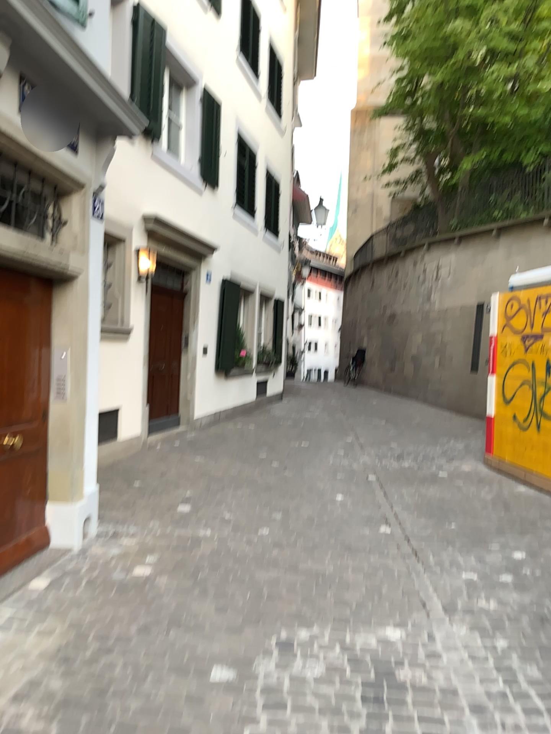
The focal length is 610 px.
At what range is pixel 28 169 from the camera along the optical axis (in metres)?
3.62

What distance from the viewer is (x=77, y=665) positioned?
9.05 ft

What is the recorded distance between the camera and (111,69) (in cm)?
494

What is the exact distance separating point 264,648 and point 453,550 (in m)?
2.05

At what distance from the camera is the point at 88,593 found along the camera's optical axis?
11.5 feet

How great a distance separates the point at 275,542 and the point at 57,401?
1.87 meters

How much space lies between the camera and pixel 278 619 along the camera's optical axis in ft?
10.9

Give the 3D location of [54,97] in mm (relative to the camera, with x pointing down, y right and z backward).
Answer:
(-1570, -1304, -3600)

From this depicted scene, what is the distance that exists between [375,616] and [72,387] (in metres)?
2.43

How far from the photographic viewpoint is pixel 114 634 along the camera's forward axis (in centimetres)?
306

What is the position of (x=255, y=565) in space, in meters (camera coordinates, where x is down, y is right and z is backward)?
(1.33, -0.14, -4.09)

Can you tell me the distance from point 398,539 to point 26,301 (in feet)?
10.5

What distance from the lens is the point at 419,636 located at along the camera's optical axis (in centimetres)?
322

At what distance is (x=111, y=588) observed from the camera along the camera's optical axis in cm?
359

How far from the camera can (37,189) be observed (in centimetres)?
372

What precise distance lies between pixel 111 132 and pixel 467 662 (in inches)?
153

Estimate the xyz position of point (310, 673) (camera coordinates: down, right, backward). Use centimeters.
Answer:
(142, 15, -281)
